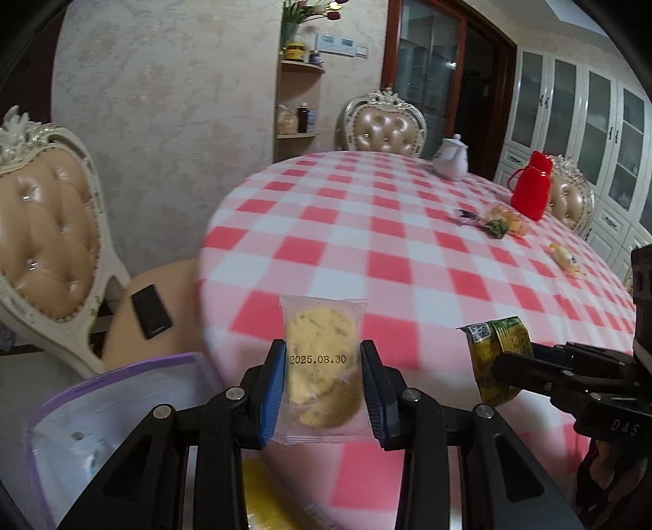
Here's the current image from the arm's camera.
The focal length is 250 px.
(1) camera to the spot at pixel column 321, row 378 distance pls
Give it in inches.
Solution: 4.3
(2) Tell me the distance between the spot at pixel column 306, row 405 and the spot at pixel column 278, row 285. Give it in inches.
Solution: 6.9
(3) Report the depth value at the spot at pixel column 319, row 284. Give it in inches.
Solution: 10.8
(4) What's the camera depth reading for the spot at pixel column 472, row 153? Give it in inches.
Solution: 88.4
